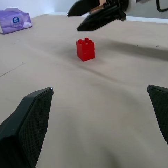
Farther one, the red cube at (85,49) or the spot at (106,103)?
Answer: the red cube at (85,49)
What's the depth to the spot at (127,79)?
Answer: 23.2 centimeters
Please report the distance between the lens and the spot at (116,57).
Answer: 30.5 centimeters
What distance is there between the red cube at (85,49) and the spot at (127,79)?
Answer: 11.3 centimeters
